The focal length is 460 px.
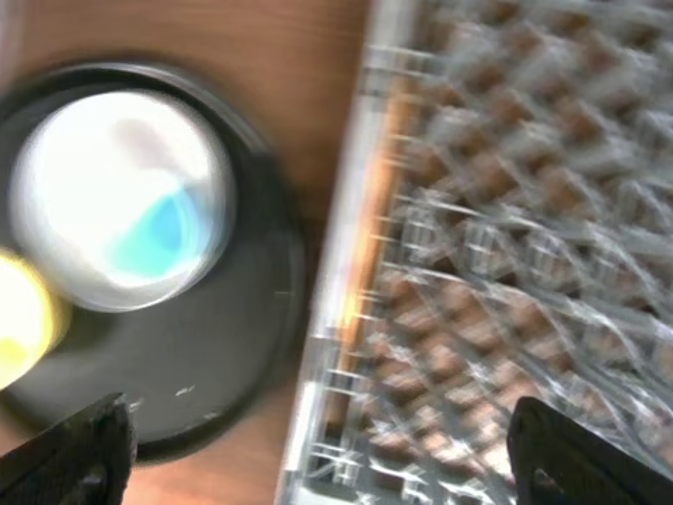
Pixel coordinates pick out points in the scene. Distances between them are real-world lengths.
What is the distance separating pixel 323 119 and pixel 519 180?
0.17 meters

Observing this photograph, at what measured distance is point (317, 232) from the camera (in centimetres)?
39.6

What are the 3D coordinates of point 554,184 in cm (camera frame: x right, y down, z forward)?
(17.5, -5.5, 37.3)

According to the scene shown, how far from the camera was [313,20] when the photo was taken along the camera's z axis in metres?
0.39

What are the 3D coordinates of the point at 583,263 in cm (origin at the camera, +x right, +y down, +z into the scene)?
(19.7, 0.8, 37.0)

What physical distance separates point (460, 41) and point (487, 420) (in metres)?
0.31

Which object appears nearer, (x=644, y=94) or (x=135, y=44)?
(x=644, y=94)

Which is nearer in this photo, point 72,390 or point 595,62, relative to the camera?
point 595,62

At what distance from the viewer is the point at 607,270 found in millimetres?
369

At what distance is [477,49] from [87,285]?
0.39 meters

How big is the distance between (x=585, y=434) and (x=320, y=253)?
1.078 feet

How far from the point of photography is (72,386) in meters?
0.42

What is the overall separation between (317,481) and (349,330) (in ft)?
0.44

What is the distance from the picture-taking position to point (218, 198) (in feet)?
1.29

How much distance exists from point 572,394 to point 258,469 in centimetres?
27.9

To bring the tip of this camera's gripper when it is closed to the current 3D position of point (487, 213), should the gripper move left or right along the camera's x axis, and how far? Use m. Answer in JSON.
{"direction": "right", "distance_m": 0.127}

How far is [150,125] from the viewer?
39.2cm

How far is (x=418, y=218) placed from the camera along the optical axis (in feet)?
1.25

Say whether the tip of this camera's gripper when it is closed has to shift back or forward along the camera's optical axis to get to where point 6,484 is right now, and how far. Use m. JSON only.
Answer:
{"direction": "back", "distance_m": 0.037}

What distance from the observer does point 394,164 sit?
0.38m

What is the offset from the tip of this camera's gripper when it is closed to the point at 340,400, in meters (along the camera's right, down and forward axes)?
(0.008, 0.094, 0.302)

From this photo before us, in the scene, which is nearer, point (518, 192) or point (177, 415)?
point (518, 192)

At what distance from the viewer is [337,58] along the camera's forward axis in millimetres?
389

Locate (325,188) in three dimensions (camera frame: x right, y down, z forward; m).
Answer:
(-0.010, -0.055, 0.395)

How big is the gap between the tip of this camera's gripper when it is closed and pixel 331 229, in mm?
306
